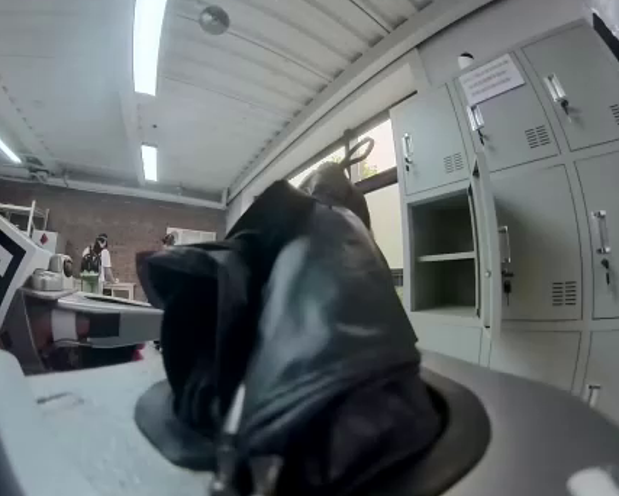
Query: From the viewpoint of this shot, is pixel (492, 316) under 15 centimetres away? (Y/N)
Result: N
Query: Say which is more distant from the camera: pixel (329, 115) or pixel (206, 182).
Result: Pixel (206, 182)
Query: Find the distance between pixel (280, 109) and the camera. Round it. Don't use digits.
Result: Two hundred twenty centimetres
Query: Pixel (492, 316) is how far from pixel (206, 182)? Round it. Don't use digits.
Result: Four hundred fifty-nine centimetres
Query: Check if pixel (408, 237) is closer to camera than pixel (292, 35). (Y/N)
Result: Y
Query: What is the depth value of pixel (229, 103)? Round it. Don't use digits.
Result: Two hundred four centimetres
Query: What is the true 3D distance from pixel (329, 115) to pixel (408, 237)? Round it. Don't use digits.
Result: One hundred seventy-five centimetres
